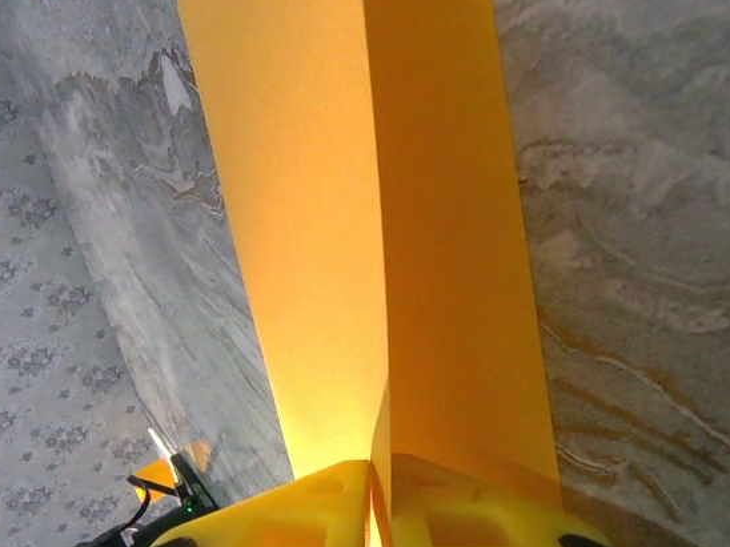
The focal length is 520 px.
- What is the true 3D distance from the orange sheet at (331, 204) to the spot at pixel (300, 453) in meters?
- 0.105 metres
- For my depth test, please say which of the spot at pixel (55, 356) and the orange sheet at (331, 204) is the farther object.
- the spot at pixel (55, 356)
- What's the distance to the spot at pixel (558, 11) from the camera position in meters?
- 0.056 metres
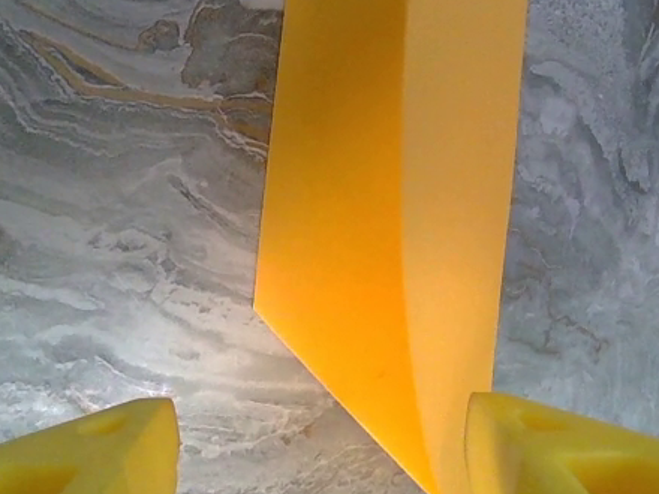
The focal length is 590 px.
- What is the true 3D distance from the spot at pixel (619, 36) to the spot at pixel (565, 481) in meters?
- 0.227 metres
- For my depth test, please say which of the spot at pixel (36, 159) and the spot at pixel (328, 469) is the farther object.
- the spot at pixel (328, 469)
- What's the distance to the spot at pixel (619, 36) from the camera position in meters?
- 0.240 metres
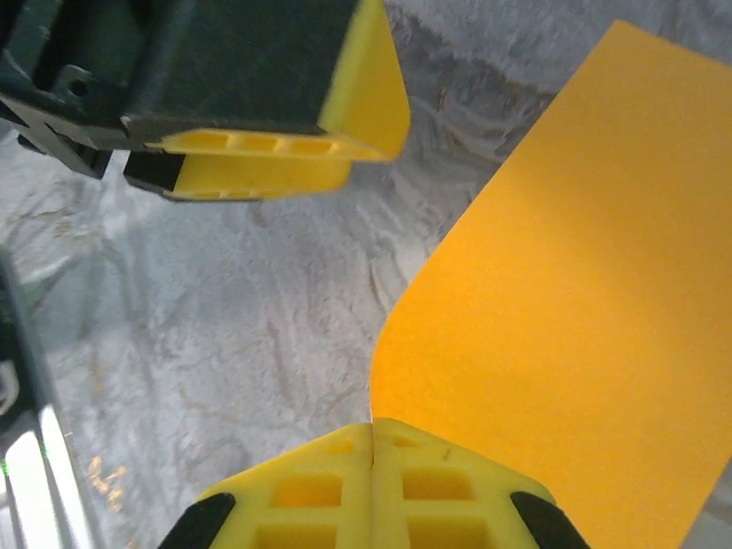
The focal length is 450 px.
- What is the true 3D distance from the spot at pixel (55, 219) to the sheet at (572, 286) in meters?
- 0.396 metres
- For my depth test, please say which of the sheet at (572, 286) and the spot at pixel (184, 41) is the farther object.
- the sheet at (572, 286)
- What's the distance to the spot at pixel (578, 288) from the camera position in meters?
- 0.151 metres
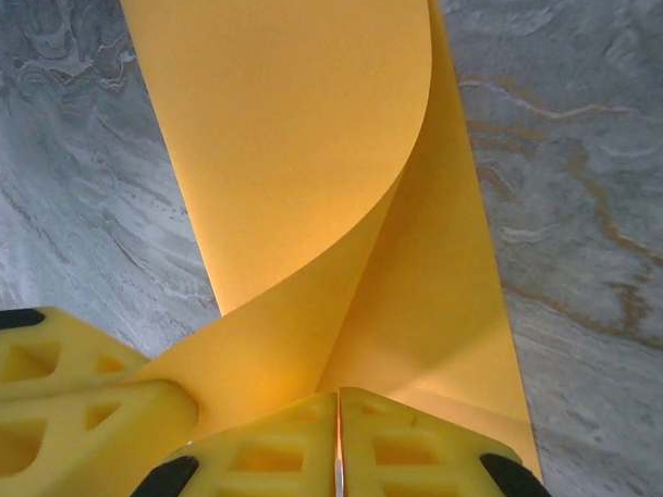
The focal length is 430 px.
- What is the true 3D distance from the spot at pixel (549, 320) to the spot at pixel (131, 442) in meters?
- 0.083 metres
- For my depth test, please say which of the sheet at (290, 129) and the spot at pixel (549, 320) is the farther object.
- the sheet at (290, 129)
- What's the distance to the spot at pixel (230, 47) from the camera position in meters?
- 0.112 metres
